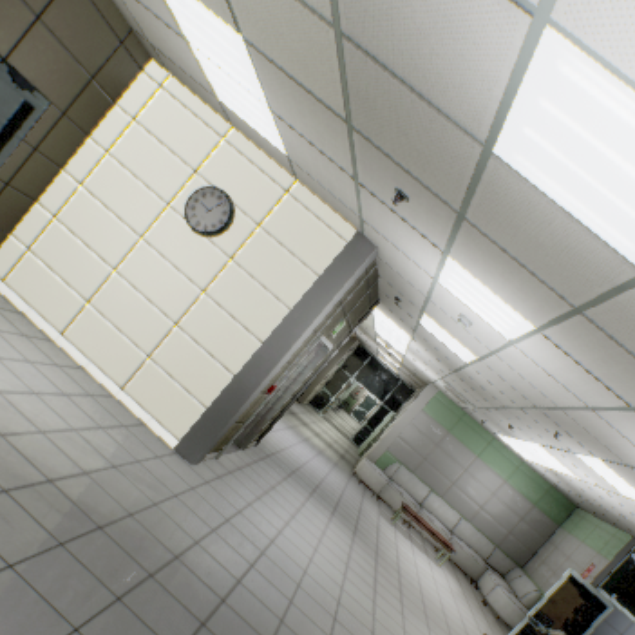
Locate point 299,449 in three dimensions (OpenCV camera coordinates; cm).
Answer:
(-40, 305, 1276)

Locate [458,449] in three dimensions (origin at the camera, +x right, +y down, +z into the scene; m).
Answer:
(3.83, 3.65, 15.24)

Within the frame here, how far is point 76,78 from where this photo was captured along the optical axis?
21.8 feet

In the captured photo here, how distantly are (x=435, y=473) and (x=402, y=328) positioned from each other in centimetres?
623

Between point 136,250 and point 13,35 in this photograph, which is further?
point 136,250

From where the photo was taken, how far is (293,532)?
710 cm

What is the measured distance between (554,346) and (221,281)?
377 cm

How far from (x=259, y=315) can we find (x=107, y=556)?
3.52 metres

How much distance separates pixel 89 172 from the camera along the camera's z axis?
7.28 metres

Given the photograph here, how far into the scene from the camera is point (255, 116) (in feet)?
19.5

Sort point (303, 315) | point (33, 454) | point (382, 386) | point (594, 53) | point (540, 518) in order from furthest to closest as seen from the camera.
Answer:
point (382, 386), point (540, 518), point (303, 315), point (33, 454), point (594, 53)

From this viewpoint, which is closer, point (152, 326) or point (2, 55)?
point (2, 55)

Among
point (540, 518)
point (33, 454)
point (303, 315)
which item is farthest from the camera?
point (540, 518)

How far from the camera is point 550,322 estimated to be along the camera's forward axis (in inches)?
176

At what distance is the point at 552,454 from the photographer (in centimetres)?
1005

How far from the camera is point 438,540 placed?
12.7 metres

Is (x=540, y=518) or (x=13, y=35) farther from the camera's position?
(x=540, y=518)

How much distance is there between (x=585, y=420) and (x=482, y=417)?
728 cm

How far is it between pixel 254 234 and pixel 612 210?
477cm

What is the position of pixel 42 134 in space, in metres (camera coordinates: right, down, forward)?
(-3.01, -1.93, 6.74)

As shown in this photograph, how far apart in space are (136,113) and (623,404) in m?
6.20

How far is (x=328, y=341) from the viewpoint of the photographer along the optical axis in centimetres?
829

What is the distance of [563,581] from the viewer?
1031 centimetres
